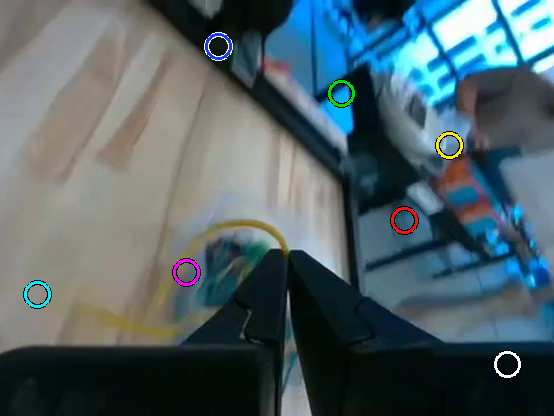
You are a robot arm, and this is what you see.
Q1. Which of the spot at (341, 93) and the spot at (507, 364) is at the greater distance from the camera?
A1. The spot at (341, 93), it's more distant.

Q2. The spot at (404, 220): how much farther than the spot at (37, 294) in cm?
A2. 323.0 centimeters behind.

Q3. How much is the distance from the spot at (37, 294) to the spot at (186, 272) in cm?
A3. Best guess: 13.9 centimeters.

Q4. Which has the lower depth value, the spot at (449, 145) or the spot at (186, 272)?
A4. Looks like the spot at (186, 272).

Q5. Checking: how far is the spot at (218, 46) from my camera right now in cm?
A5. The depth is 55.6 centimeters.

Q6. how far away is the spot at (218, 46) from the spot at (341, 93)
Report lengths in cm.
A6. They're about 109.0 centimeters apart.

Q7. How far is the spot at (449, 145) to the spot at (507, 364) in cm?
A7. approx 162.4 centimeters

